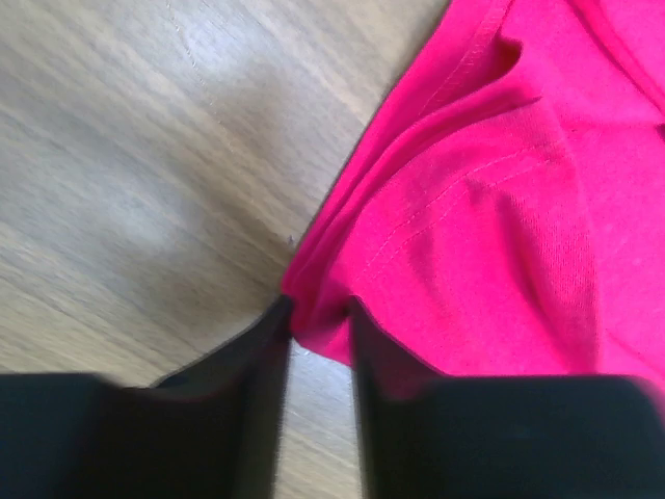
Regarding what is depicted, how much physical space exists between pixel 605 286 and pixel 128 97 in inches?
8.22

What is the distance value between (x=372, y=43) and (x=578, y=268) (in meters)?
0.104

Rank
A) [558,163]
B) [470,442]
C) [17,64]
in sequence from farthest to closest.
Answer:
[558,163] → [17,64] → [470,442]

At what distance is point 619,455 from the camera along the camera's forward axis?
3.0 cm

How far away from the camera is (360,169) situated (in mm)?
140

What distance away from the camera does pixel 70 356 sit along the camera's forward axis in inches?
5.48

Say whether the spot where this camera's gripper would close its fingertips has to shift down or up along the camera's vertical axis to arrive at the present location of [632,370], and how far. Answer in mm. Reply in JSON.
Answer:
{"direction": "down", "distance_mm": 44}

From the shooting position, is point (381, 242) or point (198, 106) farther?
point (381, 242)

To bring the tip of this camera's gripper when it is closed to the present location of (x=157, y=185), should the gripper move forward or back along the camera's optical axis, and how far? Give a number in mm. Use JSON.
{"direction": "back", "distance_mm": 21}

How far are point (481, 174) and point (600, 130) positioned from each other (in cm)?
6.0

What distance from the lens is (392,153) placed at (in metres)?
0.138

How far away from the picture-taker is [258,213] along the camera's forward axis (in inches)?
5.49

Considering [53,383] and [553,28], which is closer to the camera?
[53,383]

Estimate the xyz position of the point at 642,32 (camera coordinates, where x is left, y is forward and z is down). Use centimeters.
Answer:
(-11.1, 14.6, -8.1)

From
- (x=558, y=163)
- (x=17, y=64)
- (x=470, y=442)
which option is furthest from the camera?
(x=558, y=163)

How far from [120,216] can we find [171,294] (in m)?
0.031

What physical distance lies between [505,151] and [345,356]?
95mm

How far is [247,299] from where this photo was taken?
0.148 meters

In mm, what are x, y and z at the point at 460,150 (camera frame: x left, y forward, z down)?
(-42, 136, -35)

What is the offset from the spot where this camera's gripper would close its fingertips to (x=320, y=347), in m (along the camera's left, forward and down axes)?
(0.000, 0.005, 0.019)

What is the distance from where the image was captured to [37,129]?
0.381 ft

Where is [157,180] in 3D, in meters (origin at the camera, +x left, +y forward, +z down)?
(0.056, 0.128, -0.024)

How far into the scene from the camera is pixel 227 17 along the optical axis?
0.119 metres

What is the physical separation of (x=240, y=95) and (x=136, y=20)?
0.111ft

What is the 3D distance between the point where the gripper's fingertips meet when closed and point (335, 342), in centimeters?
1.8

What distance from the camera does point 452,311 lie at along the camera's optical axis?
0.159 meters
